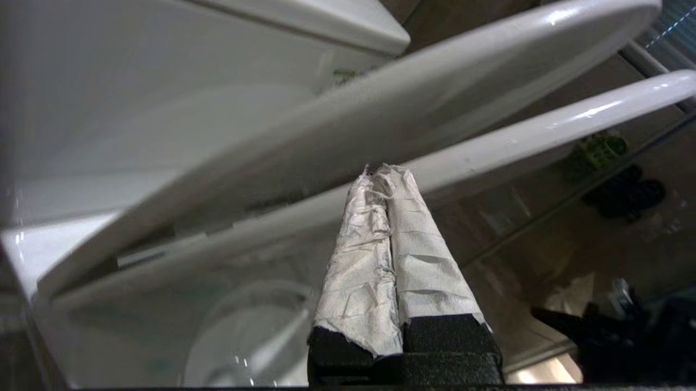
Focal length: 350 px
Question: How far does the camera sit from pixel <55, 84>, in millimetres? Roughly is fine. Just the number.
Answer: 257

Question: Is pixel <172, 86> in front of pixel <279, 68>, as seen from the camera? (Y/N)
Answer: Y

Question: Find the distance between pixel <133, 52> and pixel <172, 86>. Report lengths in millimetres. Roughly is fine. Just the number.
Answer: 51

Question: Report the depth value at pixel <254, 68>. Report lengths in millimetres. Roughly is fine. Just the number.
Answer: 366

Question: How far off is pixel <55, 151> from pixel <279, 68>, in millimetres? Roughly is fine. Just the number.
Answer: 227

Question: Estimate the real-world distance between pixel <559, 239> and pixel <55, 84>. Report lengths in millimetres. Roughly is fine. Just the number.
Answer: 1574

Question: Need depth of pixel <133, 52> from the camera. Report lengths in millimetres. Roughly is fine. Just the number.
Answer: 273

